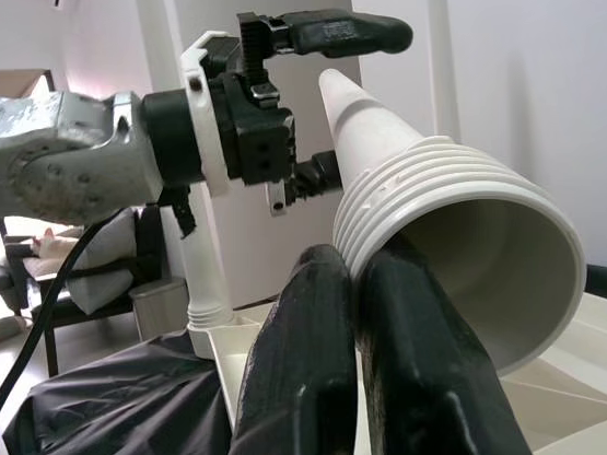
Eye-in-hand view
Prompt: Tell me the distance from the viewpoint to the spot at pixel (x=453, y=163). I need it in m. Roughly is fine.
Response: 0.09 m

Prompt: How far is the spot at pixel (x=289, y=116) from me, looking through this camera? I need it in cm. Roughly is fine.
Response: 21 cm

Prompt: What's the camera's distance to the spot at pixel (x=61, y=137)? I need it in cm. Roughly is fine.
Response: 19 cm

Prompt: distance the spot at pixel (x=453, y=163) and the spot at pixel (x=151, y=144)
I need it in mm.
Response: 163 mm

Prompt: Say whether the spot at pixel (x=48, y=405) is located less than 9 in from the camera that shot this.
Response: no

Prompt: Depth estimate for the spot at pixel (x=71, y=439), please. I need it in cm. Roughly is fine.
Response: 40 cm

